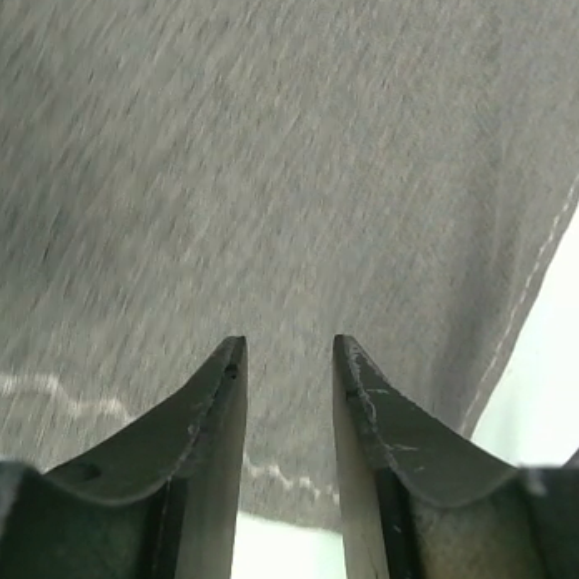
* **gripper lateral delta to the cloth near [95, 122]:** left: 4.5 centimeters
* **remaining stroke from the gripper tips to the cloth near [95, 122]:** 4.5 centimeters
